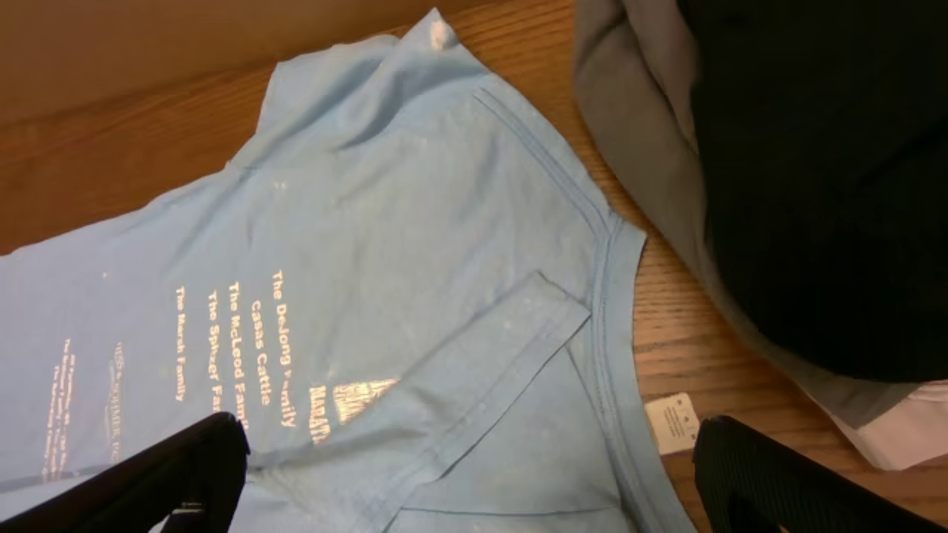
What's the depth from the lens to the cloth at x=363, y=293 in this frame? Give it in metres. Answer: 0.325 m
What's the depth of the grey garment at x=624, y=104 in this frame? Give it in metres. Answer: 0.253 m
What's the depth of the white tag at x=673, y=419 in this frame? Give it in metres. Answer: 0.248 m
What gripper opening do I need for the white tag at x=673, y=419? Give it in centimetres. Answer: 2.3 cm
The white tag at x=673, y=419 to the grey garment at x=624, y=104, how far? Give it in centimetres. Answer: 16.7 cm
